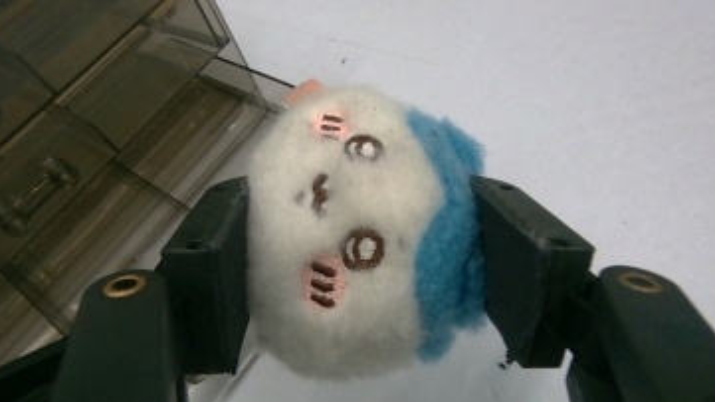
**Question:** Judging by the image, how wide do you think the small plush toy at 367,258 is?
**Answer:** Approximately 4.5 cm

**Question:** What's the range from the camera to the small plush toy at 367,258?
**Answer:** Approximately 7.8 cm

